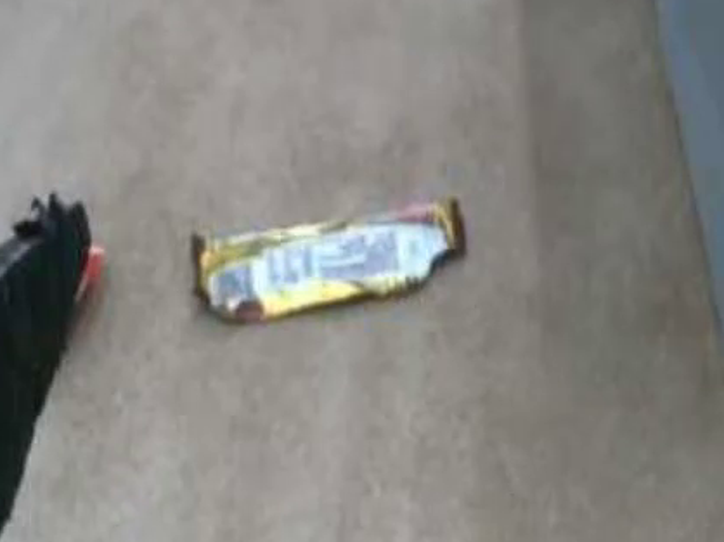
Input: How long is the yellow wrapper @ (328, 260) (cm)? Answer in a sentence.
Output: Measured along its longest side, the yellow wrapper @ (328, 260) is about 20.1 cm.
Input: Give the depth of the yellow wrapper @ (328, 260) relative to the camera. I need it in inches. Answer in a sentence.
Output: The yellow wrapper @ (328, 260) is at a depth of 24.7 in.
